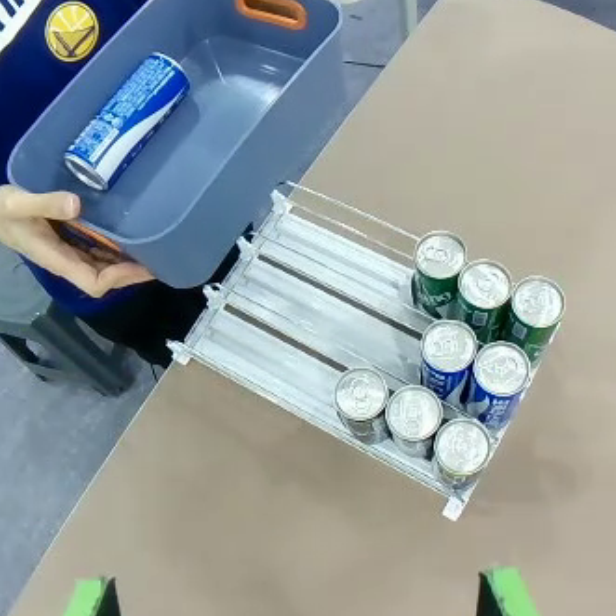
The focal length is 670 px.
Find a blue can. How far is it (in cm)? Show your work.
Position in the image: (497, 386)
Endpoints: (473, 374), (522, 396)
Size in the image = √((522 - 473)² + (396 - 374)²) = 54 px
True size ≈ 4.9 cm
Distance from the camera = focal length × true size / size in the image = 670 × 4.9 / 54 = 60.8 cm
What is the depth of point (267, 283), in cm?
80.1
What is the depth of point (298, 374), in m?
0.76
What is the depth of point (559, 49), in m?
0.85
